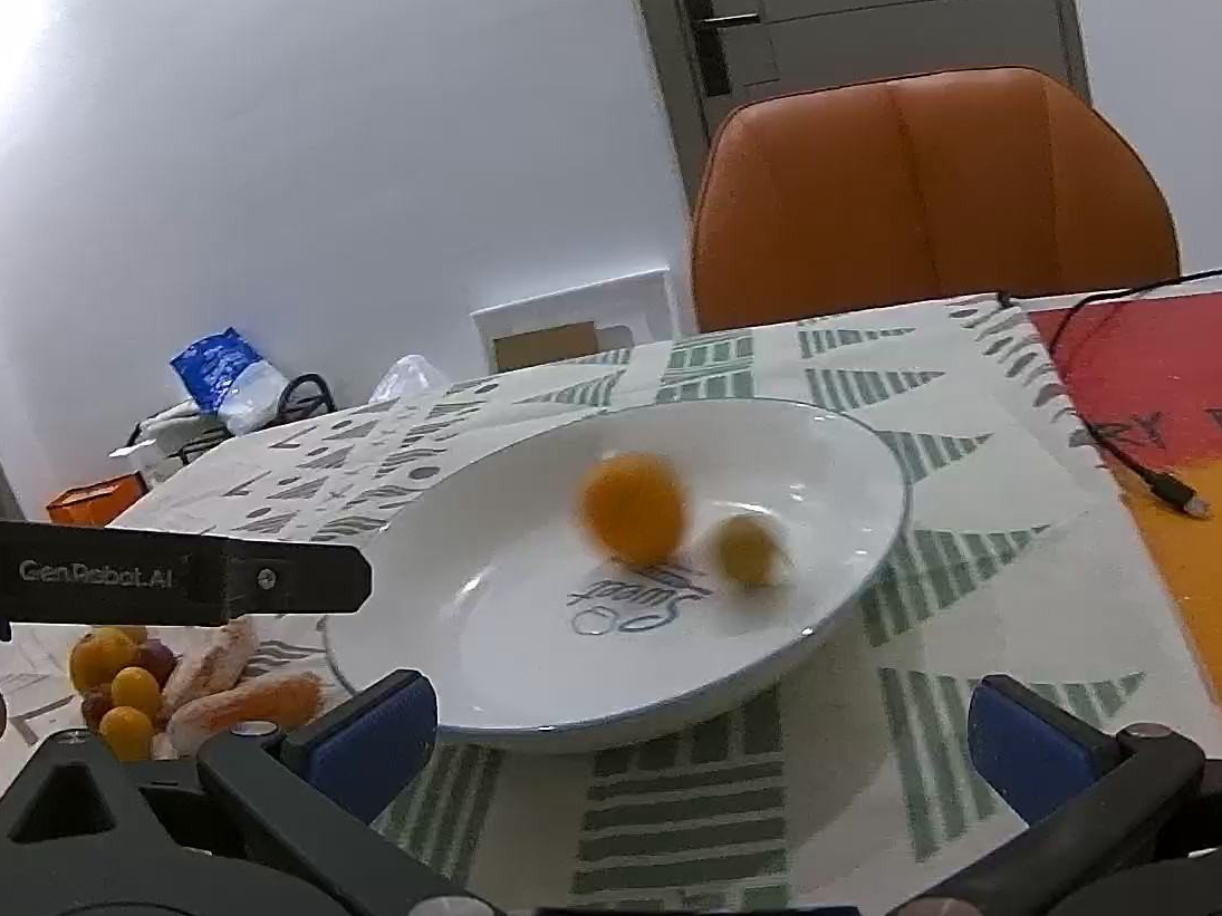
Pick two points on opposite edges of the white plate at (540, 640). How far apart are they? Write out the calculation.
True size ≈ 19.1 cm
Edge pixels: (339, 676), (903, 477)
Size in the image = √((903 − 339)² + (676 − 477)²) = 598 px
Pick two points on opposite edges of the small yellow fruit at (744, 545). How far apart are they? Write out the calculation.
True size ≈ 2.6 cm
Edge pixels: (735, 516), (759, 587)
Size in the image = √((759 − 735)² + (587 − 516)²) = 75 px
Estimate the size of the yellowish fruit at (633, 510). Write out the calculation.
True size ≈ 4.3 cm
Edge pixels: (633, 453), (633, 567)
Size in the image = 567 − 453 = 114 px
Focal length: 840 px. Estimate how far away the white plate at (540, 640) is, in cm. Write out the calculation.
Distance from the camera = focal length × true size ÷ size in the image = 840 × 19.1 ÷ 598 = 26.8 cm
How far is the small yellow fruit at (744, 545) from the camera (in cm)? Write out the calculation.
Distance from the camera = focal length × true size ÷ size in the image = 840 × 2.6 ÷ 75 = 29.1 cm
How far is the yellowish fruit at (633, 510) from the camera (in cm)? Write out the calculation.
Distance from the camera = focal length × true size ÷ size in the image = 840 × 4.3 ÷ 114 = 31.7 cm
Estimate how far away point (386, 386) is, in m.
1.765
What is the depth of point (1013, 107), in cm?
73.8
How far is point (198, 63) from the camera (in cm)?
162.7
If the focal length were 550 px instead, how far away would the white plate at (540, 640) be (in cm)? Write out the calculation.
Distance from the camera = focal length × true size ÷ size in the image = 550 × 19.1 ÷ 598 = 17.6 cm
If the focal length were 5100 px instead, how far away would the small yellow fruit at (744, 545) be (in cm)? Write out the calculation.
Distance from the camera = focal length × true size ÷ size in the image = 5100 × 2.6 ÷ 75 = 176.8 cm
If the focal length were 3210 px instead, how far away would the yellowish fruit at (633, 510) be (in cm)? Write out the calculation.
Distance from the camera = focal length × true size ÷ size in the image = 3210 × 4.3 ÷ 114 = 121.1 cm
